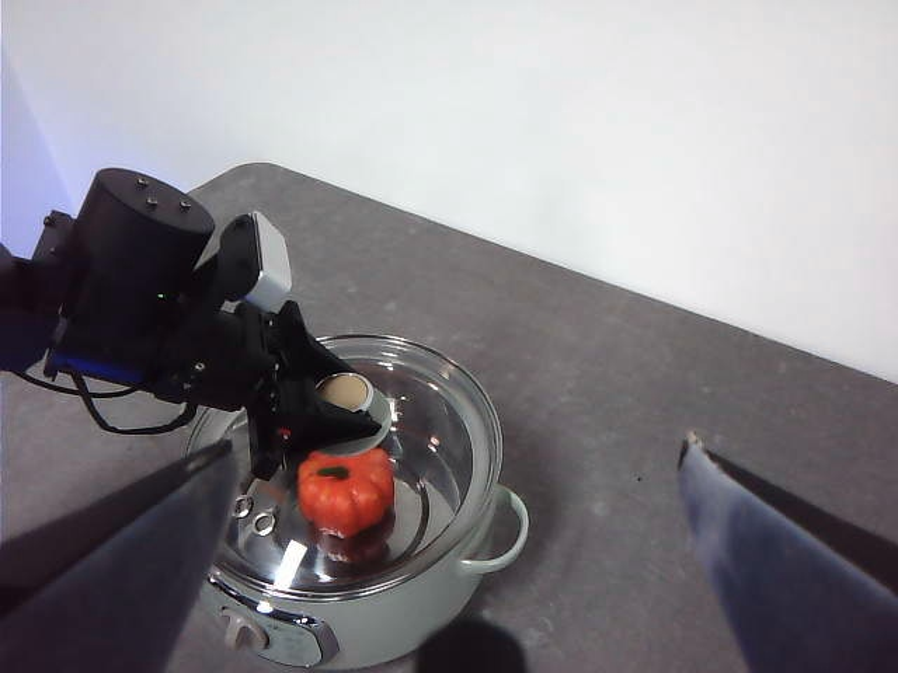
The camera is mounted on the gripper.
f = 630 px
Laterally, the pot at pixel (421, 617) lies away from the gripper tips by 1.1 inches to the left.
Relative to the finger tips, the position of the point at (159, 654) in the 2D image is lower.
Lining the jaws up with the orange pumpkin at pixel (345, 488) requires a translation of 3.5 inches to the left and 8.7 inches down.
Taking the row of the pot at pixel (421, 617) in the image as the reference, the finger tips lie above it.
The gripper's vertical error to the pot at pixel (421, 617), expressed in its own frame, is 11.3 inches down.
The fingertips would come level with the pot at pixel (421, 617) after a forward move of 9.4 inches.
